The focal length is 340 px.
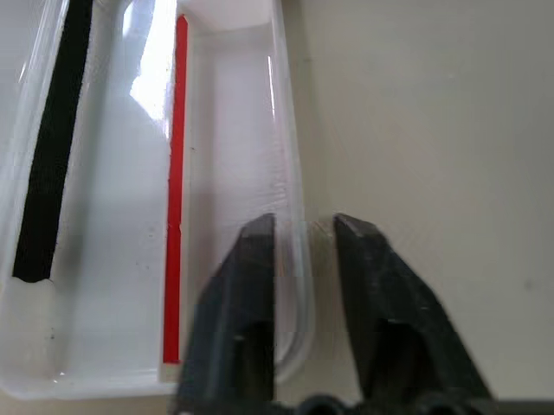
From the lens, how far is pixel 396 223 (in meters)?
0.11

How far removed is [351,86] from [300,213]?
0.05 meters

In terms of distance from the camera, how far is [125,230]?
0.371 ft

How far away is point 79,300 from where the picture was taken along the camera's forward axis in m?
0.11

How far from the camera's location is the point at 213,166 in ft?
0.40

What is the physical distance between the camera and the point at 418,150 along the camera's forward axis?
116 mm

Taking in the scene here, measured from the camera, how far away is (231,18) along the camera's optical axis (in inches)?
5.47

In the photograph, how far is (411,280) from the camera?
7.4 cm

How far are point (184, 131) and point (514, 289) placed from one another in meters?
0.12

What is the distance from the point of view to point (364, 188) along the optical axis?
11.1 centimetres

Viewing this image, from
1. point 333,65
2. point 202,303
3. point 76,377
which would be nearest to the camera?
point 202,303

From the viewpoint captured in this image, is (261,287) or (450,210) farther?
(450,210)

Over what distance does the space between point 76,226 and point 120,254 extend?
0.02m

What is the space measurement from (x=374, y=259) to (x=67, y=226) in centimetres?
10.0

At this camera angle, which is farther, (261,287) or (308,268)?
(308,268)

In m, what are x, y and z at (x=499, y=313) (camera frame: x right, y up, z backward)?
(0.063, -0.029, -0.095)

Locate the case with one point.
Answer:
[157, 78]

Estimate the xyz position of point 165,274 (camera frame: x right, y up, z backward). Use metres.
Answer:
(-0.035, -0.020, -0.107)
